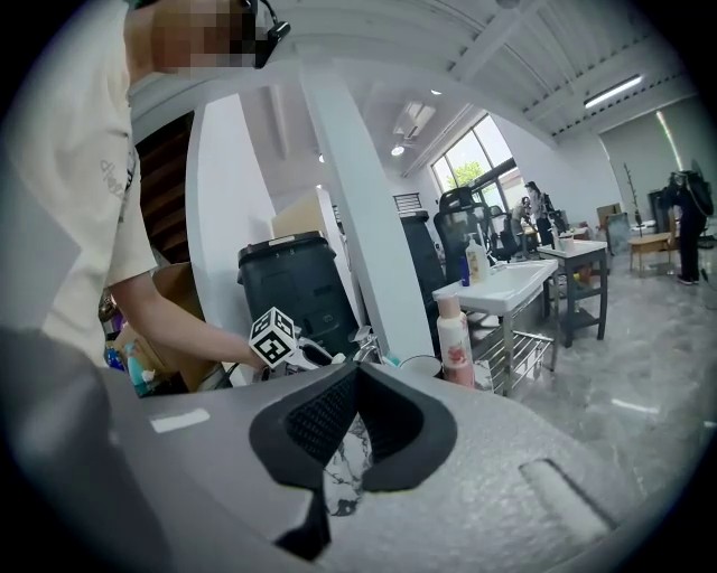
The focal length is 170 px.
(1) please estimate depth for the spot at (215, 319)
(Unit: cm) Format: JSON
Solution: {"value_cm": 70.3}
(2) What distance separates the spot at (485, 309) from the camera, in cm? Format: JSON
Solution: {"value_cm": 60.1}
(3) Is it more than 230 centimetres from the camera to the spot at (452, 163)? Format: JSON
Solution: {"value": true}
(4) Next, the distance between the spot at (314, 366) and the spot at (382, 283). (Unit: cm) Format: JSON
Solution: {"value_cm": 42.3}
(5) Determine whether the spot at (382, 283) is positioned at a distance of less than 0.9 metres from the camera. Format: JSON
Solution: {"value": true}
